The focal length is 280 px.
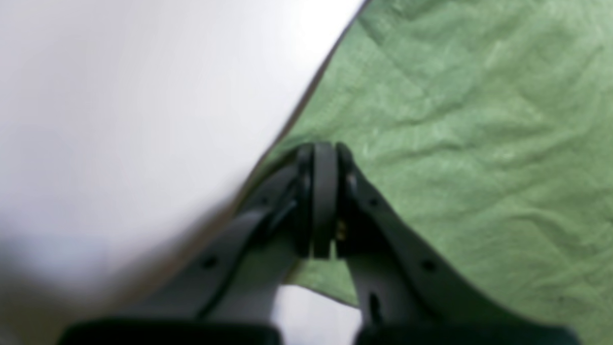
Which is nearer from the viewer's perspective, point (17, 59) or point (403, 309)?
point (403, 309)

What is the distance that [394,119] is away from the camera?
0.445 ft

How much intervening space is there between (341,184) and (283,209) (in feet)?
0.080

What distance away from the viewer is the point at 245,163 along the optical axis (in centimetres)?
11.6

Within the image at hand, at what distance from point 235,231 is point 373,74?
9.5cm

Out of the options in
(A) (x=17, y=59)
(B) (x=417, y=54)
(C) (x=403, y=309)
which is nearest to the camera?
(C) (x=403, y=309)

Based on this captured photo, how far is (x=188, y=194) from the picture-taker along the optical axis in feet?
0.366

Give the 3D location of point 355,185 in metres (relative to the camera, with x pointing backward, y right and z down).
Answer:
(-0.094, 0.017, 0.004)

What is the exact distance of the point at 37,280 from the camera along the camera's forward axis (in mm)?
103

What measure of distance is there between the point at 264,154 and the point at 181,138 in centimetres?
3.2

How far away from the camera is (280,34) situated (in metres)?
0.112

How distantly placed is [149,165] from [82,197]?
0.025 meters

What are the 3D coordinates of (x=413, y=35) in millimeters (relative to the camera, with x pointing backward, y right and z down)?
(-130, 51, -65)

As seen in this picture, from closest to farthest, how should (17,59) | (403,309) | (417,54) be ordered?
(403,309) < (17,59) < (417,54)

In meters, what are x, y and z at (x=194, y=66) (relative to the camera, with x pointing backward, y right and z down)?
(-0.105, -0.041, -0.039)

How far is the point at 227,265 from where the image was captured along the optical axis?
6.4 cm

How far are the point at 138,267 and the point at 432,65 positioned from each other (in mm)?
161

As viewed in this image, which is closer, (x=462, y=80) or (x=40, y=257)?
(x=40, y=257)

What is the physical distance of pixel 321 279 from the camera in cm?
13.8

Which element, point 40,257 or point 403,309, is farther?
point 40,257

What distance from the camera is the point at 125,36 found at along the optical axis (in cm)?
9.7

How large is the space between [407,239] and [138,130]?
9.9 centimetres

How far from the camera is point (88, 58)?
9.5 cm
